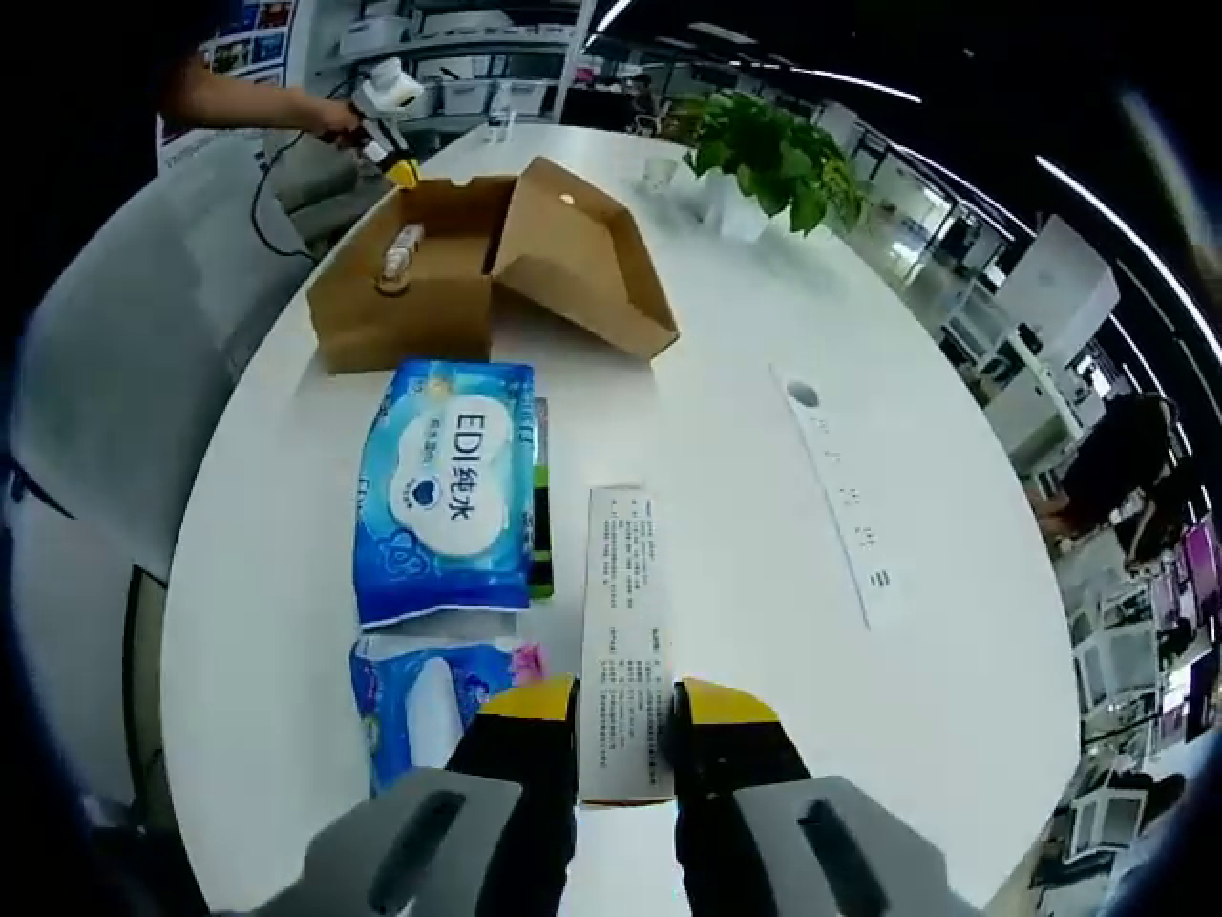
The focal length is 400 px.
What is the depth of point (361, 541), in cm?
19.0
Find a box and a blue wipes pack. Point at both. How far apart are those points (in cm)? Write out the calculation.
Box: at (625, 644), depth ≈ 11.6 cm
Blue wipes pack: at (447, 463), depth ≈ 22.6 cm
Offset in the image plane ≈ 12.5 cm
Depth offset = 22.6 - 11.6 = 11.0 cm
Total distance = √(offset in the image plane² + depth offset²) = √(12.5² + 11.0²) = 16.7 cm
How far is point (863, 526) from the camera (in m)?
0.33
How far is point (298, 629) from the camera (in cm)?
17.9
